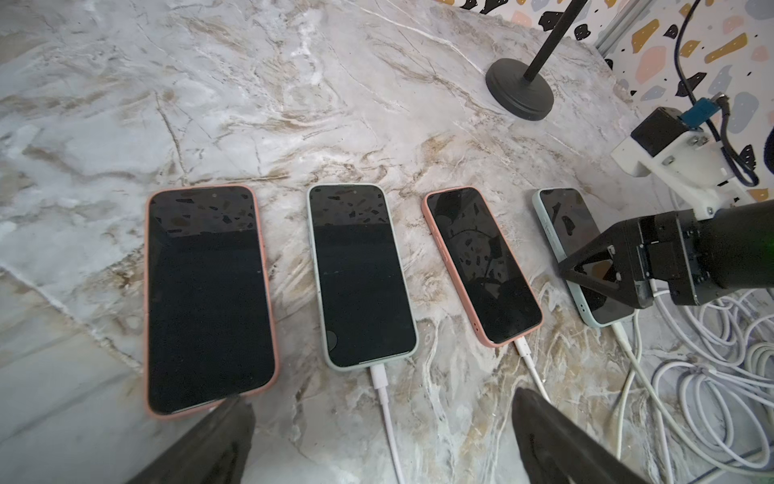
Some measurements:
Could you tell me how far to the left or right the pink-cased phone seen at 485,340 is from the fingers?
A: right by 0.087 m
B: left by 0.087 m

A: right by 0.087 m

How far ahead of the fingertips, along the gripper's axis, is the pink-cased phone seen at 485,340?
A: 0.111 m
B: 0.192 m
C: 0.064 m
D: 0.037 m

A: 0.111 m

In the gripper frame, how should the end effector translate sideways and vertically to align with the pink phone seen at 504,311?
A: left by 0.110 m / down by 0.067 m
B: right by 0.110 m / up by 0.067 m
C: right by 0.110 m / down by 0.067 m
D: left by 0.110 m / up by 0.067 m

C: right by 0.110 m / down by 0.067 m

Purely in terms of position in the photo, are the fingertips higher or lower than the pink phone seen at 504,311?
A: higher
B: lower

B: lower

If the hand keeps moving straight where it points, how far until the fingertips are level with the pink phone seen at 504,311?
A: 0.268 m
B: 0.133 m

B: 0.133 m

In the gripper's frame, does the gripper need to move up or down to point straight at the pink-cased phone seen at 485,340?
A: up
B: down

B: down

